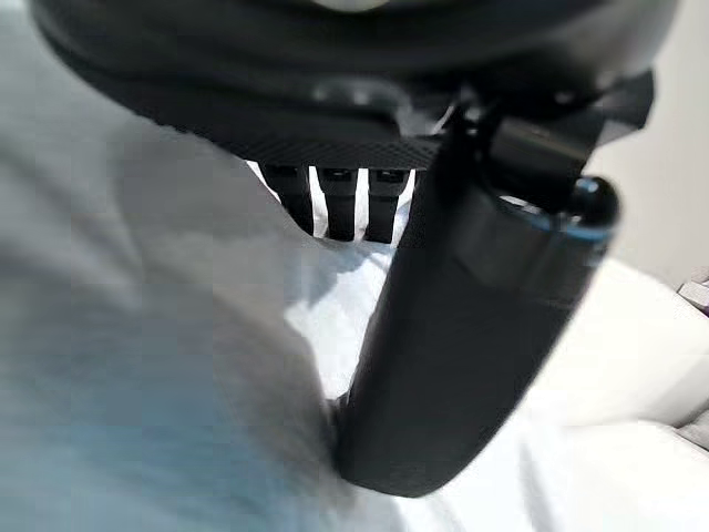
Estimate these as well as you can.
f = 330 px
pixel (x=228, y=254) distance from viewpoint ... 10.1 centimetres
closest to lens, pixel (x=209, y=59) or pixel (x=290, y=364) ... Pixel (x=209, y=59)
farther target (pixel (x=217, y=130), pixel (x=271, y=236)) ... Pixel (x=271, y=236)
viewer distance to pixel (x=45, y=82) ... 9.0 centimetres
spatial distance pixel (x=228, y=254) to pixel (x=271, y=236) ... 1.5 centimetres
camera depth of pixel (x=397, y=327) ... 5.9 centimetres
